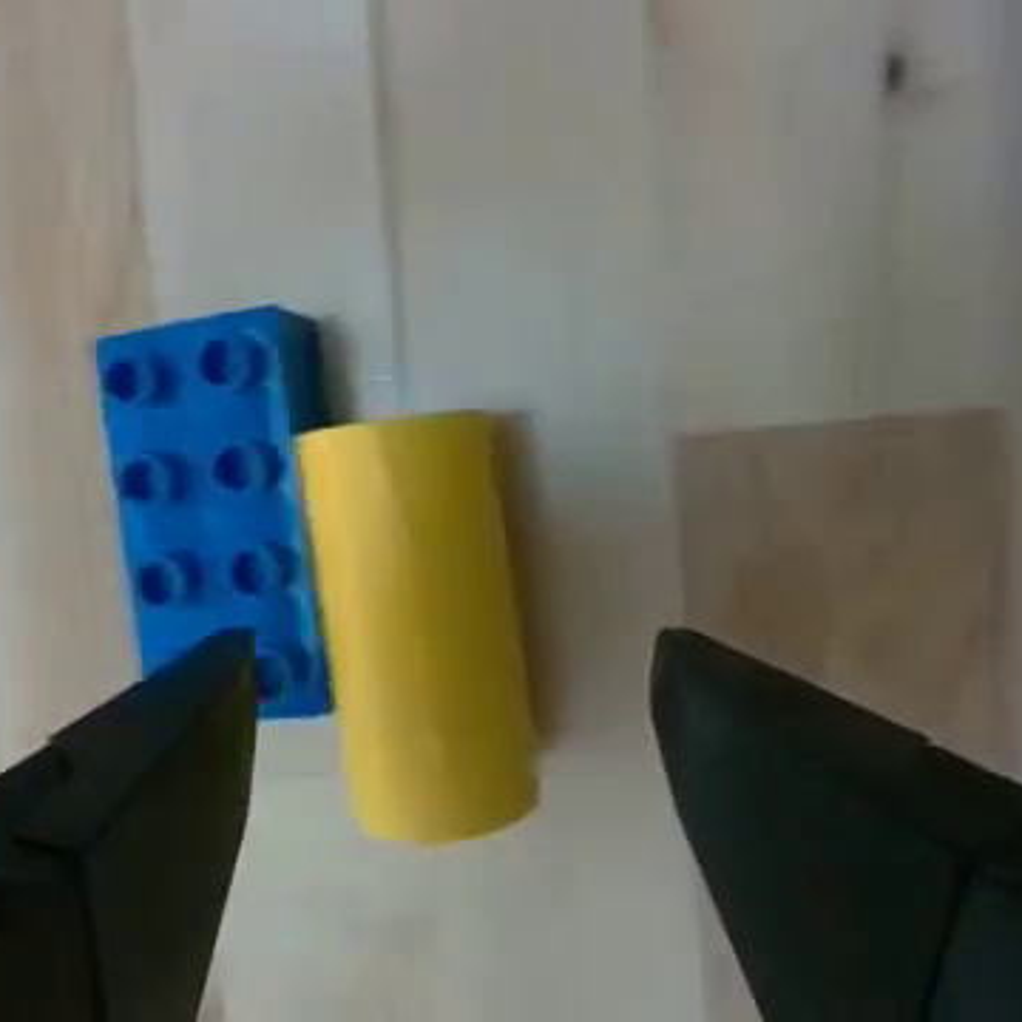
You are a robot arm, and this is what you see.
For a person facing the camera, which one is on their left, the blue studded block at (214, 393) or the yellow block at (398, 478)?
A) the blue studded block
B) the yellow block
B)
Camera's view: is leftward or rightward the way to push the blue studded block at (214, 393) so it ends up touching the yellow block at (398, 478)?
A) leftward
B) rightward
B)
